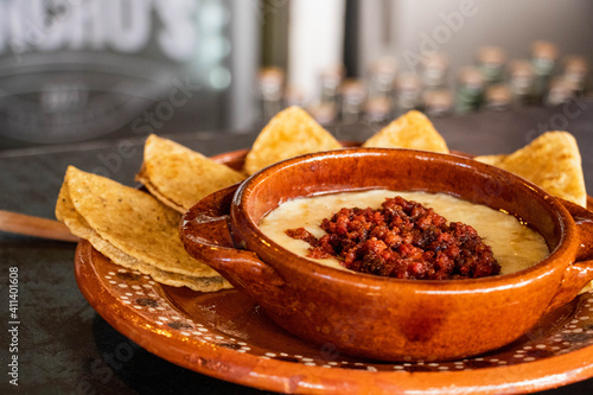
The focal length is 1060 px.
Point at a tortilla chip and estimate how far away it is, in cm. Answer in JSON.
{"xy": [132, 230], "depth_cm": 48.9}
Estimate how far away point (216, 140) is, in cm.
72.3
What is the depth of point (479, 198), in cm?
50.1
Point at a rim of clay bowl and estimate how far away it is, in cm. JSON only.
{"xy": [377, 280], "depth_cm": 38.9}
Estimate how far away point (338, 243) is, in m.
0.445
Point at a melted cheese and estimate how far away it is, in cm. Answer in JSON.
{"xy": [454, 209], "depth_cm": 49.5}
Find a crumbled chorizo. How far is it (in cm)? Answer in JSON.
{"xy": [402, 243], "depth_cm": 43.8}
